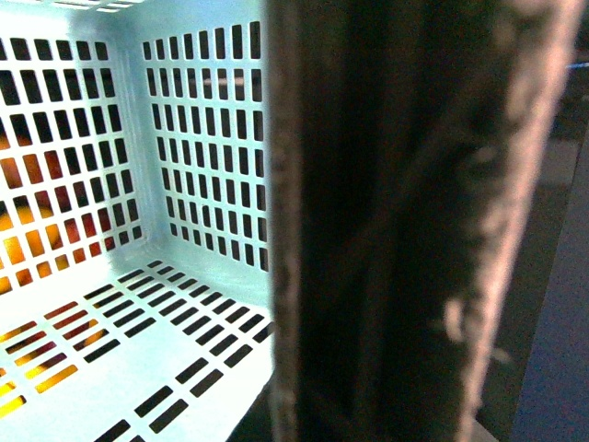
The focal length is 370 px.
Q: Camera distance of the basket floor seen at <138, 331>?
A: Approx. 26.8 cm
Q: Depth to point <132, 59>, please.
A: Approx. 28.5 cm
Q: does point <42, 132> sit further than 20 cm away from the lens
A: Yes
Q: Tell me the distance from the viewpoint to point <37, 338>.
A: Approx. 26.1 cm
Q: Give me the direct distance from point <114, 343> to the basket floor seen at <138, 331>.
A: Approx. 1.8 cm
